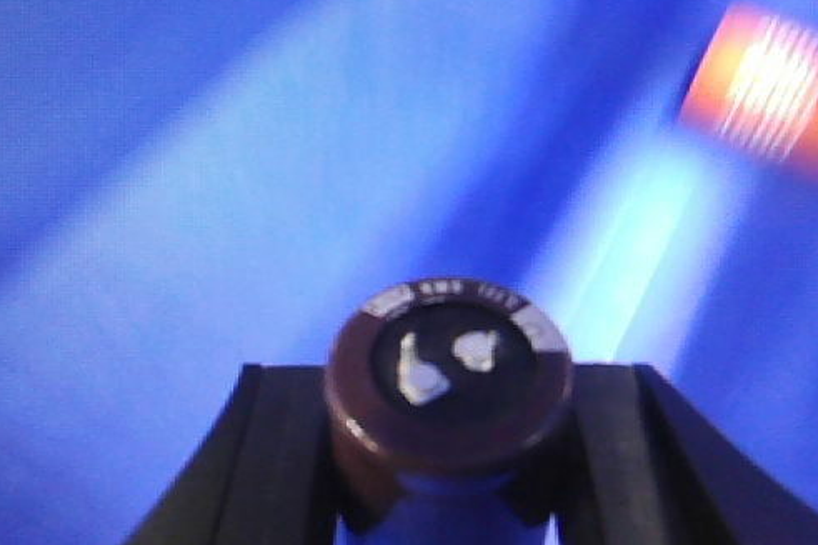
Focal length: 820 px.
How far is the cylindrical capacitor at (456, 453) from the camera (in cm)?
9.1
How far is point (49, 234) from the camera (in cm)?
32.2
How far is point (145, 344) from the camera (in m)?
0.308
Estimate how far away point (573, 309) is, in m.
0.323
